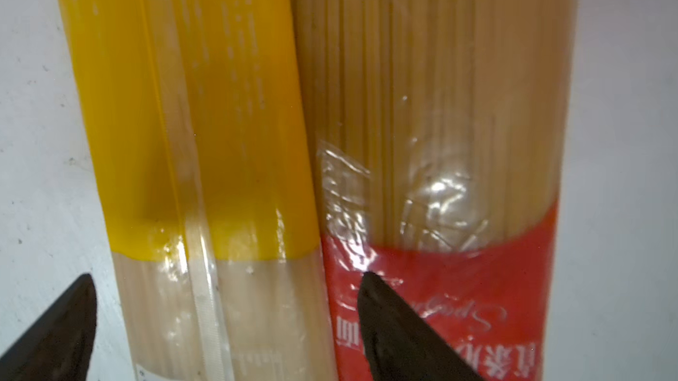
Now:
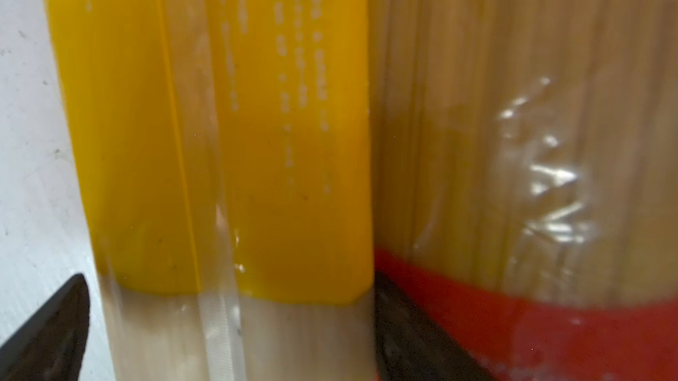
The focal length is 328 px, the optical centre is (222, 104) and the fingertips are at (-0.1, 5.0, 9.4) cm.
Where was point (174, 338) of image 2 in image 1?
[171, 296]
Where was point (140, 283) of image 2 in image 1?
[143, 254]
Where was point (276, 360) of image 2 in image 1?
[246, 309]
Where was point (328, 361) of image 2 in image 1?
[285, 305]
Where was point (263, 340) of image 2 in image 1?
[236, 293]
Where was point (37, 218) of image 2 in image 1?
[53, 215]
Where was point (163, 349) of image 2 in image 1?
[163, 305]
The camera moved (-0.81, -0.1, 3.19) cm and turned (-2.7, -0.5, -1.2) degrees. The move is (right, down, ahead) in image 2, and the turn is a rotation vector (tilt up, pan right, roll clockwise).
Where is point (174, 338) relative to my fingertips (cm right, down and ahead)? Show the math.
In image 1: (171, 296)
Lens distortion: small
Corrected for the turn = (171, 296) rotated by (2.7, 0.5, 1.2) degrees = (171, 275)
Disparity in y = 275 − 338 = -63 px
Pixels from centre = 275 − 104 = 171 px
Depth = (focal length × move down − pixels from centre × move ahead) ÷ disparity = (328 × (-0.1) − 171 × 3.19) ÷ (-63) = (-32.8 − 545.49) ÷ (-63) = -578.29 ÷ (-63) = 9.2 cm
Right of the camera ≈ -1.3 cm
Down from the camera ≈ 6.1 cm
From the fingertips = (right, down, depth) − fingertips = (-1.3, 6.1, 9.2) − (-0.1, 5.0, 9.4) = (-1.2, 1.1, -0.2) cm
Would the fingertips close on that exact spot? yes
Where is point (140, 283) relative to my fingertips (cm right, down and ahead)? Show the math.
In image 1: (143, 254)
Lens distortion: small
Corrected for the turn = (143, 254) rotated by (2.7, 0.5, 1.2) degrees = (145, 234)
Disparity in y = 234 − 283 = -49 px
Pixels from centre = 234 − 104 = 130 px
Depth = (focal length × move down − pixels from centre × move ahead) ÷ disparity = (328 × (-0.1) − 130 × 3.19) ÷ (-49) = (-32.8 − 414.7) ÷ (-49) = -447.5 ÷ (-49) = 9.1 cm
Right of the camera ≈ -2.3 cm
Down from the camera ≈ 4.7 cm
From the fingertips = (right, down, depth) − fingertips = (-2.3, 4.7, 9.1) − (-0.1, 5.0, 9.4) = (-2.2, -0.3, -0.3) cm
Would the fingertips close on that exact spot? maybe
